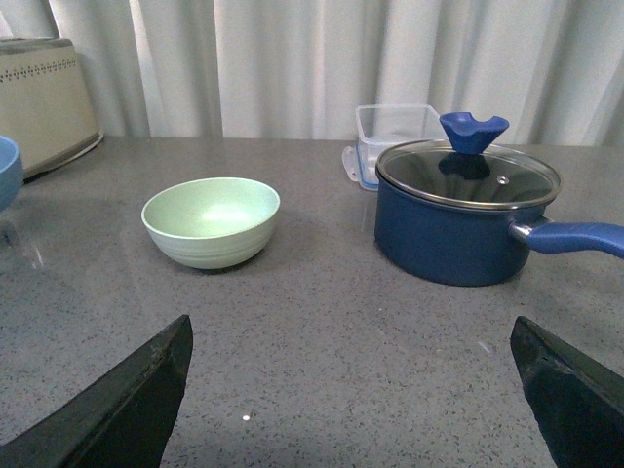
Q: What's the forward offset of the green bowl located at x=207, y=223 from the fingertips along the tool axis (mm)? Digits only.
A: 319
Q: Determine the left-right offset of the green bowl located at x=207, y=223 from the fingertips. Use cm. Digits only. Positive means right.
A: -13.0
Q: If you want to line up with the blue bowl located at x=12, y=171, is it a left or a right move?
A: left
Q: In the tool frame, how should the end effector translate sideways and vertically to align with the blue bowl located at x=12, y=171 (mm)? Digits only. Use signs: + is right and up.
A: -293, -57
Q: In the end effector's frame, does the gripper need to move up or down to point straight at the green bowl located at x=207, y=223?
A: down
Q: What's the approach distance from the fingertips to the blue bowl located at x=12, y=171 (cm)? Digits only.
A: 27.1
